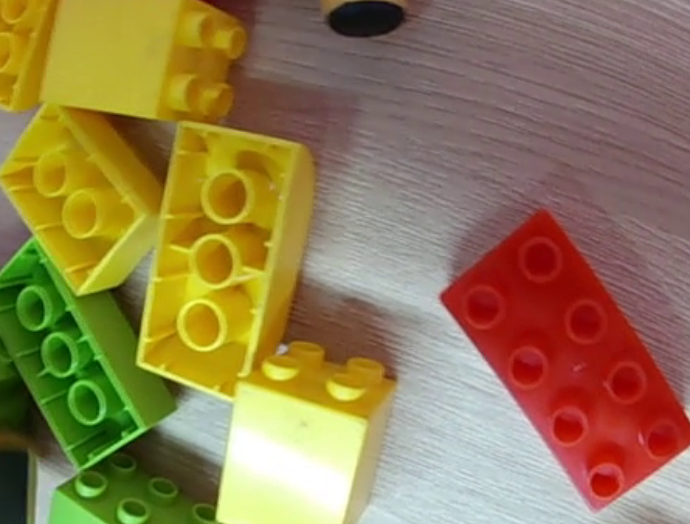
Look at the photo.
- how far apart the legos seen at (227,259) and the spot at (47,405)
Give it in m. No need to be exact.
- A string stretched from the legos seen at (227,259) to the spot at (47,405) would measure 0.07 metres.
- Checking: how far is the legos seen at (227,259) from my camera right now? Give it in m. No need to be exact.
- Looking through the camera, the legos seen at (227,259) is about 0.16 metres away.
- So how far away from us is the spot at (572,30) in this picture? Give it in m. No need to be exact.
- From the lens, the spot at (572,30) is about 0.14 metres away.
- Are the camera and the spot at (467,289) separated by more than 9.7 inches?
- No
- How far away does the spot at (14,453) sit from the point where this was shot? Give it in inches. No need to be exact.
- Measured from the camera, the spot at (14,453) is 7 inches away.
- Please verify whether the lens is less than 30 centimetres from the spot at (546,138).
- Yes
